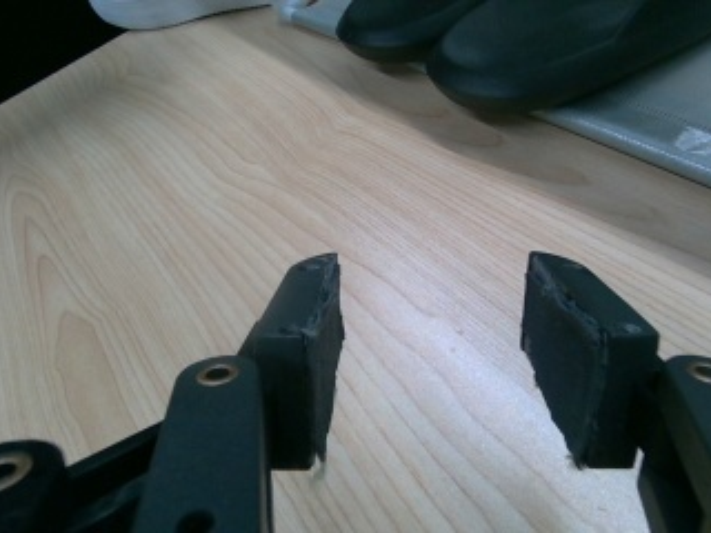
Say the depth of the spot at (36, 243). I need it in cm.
roughly 31.2 cm

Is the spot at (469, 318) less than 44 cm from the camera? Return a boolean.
true

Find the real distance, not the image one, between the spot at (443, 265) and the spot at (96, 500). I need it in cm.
roughly 16.3 cm

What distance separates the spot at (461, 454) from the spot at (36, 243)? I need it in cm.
roughly 28.8 cm

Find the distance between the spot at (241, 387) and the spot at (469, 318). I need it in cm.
roughly 13.5 cm

